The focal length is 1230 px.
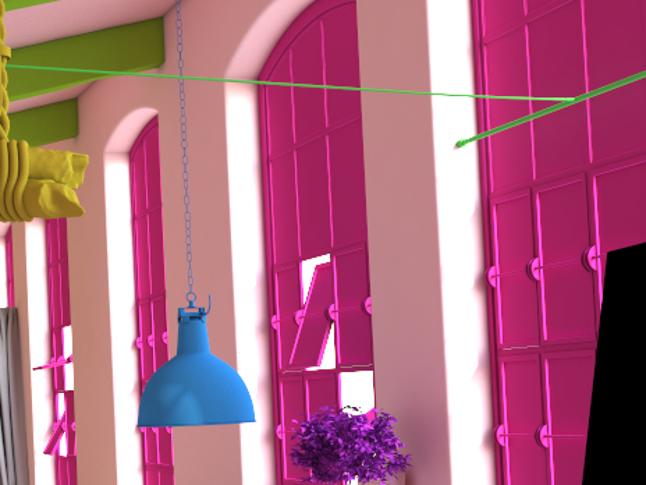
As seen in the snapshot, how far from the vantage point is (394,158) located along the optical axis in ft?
16.6

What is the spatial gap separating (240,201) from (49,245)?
4.87 meters

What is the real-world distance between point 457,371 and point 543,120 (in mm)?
964

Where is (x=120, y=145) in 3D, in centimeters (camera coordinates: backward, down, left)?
(-876, -69, 144)

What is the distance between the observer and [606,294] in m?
3.84

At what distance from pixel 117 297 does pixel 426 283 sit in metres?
4.29

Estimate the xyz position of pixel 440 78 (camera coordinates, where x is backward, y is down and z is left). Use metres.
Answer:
(-4.85, -0.61, -0.44)

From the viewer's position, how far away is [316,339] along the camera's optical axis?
6.05 m

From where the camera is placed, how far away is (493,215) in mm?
4801

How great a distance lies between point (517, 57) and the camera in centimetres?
471

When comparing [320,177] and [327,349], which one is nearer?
[320,177]

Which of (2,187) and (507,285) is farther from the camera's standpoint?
(507,285)

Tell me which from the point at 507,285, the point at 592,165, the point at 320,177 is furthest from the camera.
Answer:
the point at 320,177

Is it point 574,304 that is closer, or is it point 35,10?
point 574,304

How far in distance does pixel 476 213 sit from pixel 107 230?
4.41 m

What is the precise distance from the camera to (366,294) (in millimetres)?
5683

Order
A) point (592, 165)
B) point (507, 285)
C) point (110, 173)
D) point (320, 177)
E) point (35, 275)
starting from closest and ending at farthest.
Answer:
point (592, 165), point (507, 285), point (320, 177), point (110, 173), point (35, 275)

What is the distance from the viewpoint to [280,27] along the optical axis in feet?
21.1

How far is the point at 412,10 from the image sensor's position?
16.2 ft

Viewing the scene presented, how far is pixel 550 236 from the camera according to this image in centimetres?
451

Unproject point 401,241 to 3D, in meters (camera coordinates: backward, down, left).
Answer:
(-5.00, 0.00, -0.31)

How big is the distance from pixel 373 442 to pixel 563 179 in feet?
3.89

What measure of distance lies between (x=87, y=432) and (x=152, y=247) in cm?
170
